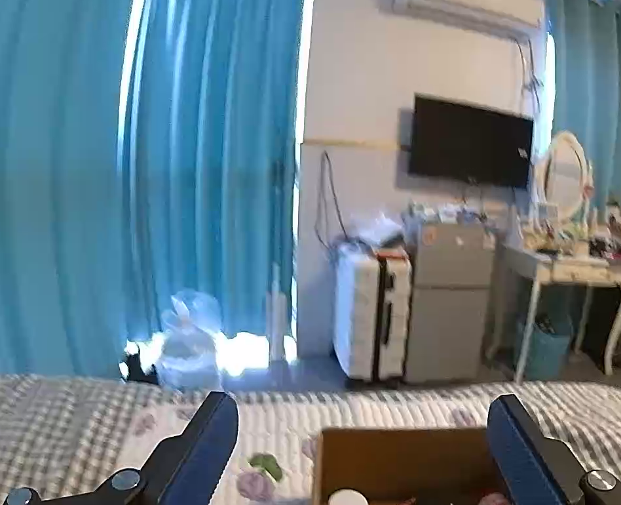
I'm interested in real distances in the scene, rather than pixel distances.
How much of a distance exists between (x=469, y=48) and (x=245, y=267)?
5.889 feet

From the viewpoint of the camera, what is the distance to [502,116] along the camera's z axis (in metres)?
2.00

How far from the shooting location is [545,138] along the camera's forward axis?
6.664 ft

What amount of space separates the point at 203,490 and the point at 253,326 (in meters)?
2.23

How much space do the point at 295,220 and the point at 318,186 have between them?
0.696ft

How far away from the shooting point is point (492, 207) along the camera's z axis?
2139 mm

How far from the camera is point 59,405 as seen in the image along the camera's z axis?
0.46 m

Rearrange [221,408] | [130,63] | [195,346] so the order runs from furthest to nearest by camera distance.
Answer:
[130,63] > [195,346] > [221,408]

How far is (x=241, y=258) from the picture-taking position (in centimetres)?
219.6

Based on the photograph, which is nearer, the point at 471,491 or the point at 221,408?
the point at 221,408

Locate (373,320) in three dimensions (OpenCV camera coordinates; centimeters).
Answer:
(28.3, 30.8, 180.3)

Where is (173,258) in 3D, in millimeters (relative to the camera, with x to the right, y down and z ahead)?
(-758, 23, 2150)

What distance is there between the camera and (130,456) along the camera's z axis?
402 millimetres

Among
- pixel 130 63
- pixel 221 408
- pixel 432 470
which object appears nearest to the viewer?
pixel 221 408

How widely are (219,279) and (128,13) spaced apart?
60.60 inches

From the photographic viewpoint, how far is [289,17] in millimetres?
1978

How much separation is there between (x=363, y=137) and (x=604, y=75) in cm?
170.9

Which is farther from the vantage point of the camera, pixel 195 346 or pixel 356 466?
pixel 195 346

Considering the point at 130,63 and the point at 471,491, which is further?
the point at 130,63

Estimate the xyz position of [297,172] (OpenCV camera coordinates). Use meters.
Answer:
(-0.076, -0.426, 2.119)

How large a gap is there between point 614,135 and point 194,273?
8.919 feet

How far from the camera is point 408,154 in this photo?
82.14 inches

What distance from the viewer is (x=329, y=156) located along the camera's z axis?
2.09 m
